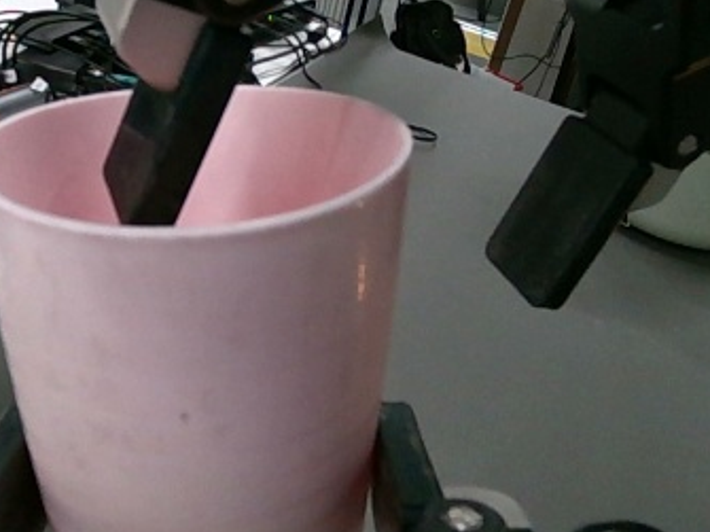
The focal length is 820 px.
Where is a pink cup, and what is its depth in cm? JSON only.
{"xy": [198, 359], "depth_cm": 10.2}
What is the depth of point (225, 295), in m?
0.098
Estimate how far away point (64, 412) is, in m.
0.113
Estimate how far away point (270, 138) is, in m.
0.161
